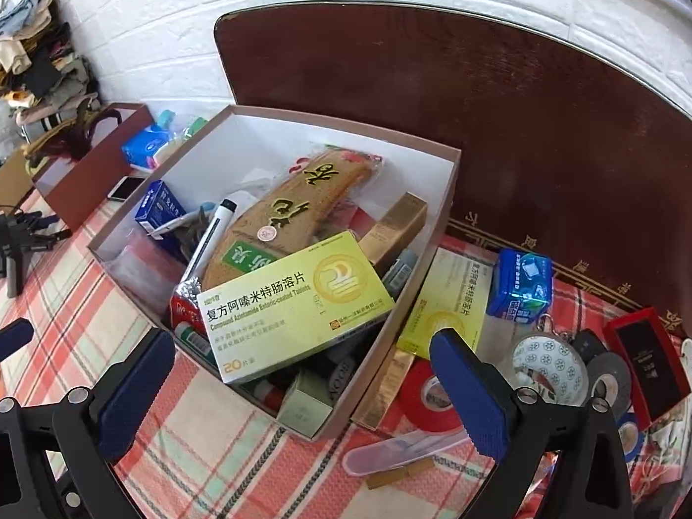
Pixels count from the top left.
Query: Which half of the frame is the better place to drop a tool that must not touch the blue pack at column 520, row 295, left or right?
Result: left
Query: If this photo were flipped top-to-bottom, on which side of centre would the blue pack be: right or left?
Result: right
